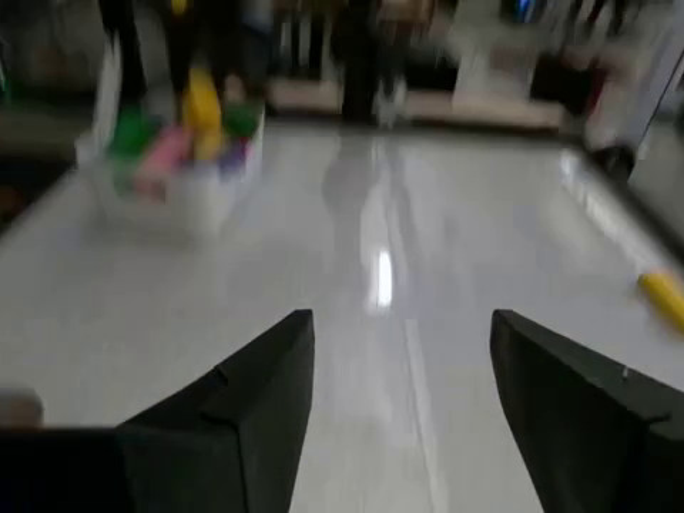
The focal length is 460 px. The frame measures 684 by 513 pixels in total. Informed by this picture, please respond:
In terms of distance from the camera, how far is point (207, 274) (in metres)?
0.44

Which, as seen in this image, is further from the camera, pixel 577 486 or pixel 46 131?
pixel 46 131

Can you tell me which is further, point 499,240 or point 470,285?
point 499,240

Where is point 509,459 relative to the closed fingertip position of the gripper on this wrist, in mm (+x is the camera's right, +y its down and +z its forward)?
(100, 117, 201)

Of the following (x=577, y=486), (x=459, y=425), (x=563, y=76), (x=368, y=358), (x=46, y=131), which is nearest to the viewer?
(x=577, y=486)

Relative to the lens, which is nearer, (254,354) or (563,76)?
(254,354)

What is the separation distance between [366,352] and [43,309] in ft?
0.88

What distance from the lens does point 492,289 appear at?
1.490ft

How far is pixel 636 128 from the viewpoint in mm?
3409

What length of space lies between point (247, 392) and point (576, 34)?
5.14 metres

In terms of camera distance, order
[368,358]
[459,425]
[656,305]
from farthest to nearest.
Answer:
[656,305] → [368,358] → [459,425]

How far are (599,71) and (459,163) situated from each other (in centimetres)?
290.8

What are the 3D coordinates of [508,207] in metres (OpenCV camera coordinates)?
(0.210, -0.062, 0.588)

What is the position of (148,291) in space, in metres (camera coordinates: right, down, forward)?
(-0.170, 0.031, 0.415)

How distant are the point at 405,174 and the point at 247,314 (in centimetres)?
33.3

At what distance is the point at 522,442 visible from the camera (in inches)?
3.54

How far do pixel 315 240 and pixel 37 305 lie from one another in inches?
10.08

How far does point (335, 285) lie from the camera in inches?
17.32

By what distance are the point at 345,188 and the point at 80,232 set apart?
29.9cm

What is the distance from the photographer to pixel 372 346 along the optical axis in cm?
38.1

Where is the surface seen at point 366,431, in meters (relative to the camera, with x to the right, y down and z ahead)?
(0.017, 0.120, 0.320)

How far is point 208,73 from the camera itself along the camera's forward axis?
0.50 metres

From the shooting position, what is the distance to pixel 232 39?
479 mm

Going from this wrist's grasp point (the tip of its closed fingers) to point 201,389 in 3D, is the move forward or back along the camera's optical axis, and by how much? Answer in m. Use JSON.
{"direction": "back", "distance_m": 0.040}

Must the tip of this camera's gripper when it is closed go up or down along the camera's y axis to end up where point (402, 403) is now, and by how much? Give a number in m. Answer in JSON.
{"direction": "down", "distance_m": 0.088}

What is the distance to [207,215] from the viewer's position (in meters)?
0.48

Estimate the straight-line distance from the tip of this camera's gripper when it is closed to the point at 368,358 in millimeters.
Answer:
271
